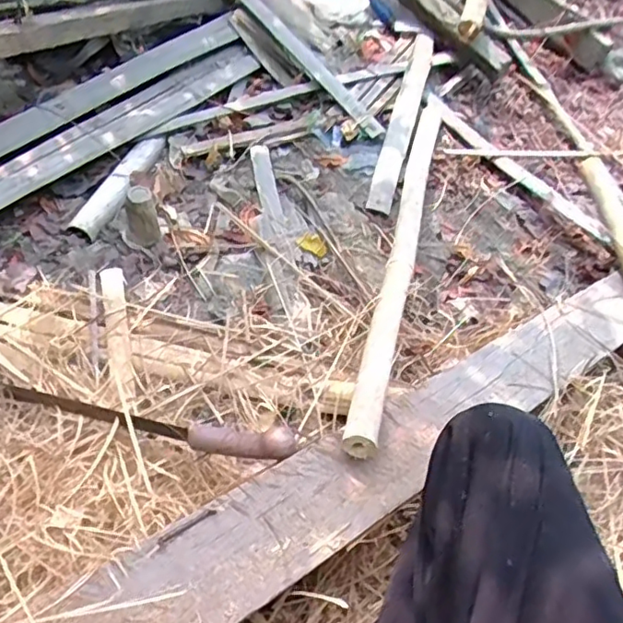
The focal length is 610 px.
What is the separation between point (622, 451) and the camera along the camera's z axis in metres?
0.81

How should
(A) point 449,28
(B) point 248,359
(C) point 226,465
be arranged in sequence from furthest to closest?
(A) point 449,28
(B) point 248,359
(C) point 226,465

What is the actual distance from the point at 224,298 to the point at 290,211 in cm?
22.0

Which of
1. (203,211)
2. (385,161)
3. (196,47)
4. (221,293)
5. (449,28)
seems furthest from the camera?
(449,28)

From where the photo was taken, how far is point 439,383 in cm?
74.8

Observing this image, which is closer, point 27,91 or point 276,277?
point 276,277

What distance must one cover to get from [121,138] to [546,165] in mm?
861

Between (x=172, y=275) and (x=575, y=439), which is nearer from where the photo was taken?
(x=575, y=439)

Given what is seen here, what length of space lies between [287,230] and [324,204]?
0.384ft

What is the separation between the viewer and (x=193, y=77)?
1.26m

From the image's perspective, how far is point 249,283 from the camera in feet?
3.09

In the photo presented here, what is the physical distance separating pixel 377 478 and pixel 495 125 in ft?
3.33

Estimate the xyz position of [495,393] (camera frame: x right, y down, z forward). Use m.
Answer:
(0.229, 0.103, 0.758)

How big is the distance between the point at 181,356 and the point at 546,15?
4.684 ft

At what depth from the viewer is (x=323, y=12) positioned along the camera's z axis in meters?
1.54

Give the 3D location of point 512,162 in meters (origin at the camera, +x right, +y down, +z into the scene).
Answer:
(0.414, -0.306, 1.252)

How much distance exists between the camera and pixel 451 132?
1.31 meters

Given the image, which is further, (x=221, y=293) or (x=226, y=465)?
(x=221, y=293)

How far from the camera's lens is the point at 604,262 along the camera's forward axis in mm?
1071

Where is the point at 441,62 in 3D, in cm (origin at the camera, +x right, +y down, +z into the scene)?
(30.8, -58.8, 143.6)

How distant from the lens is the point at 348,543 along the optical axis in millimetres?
609

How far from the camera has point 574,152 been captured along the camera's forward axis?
1.34 meters

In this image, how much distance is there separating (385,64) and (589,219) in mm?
615
